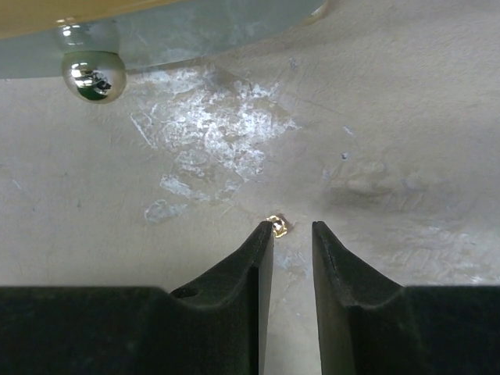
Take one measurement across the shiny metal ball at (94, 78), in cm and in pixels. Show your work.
Real size ≈ 1.9 cm
Opposite edges: (94, 51), (94, 102)
Apparent size = 102 − 51 = 51 px
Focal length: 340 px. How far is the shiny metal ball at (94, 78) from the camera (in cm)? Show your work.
Depth = focal length × real size / apparent size = 340 × 1.9 / 51 = 12.7 cm
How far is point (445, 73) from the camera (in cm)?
15.6
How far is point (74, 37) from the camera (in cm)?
11.3
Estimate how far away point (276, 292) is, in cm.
20.5
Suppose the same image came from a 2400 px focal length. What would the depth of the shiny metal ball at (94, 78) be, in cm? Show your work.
Depth = focal length × real size / apparent size = 2400 × 1.9 / 51 = 89.4 cm
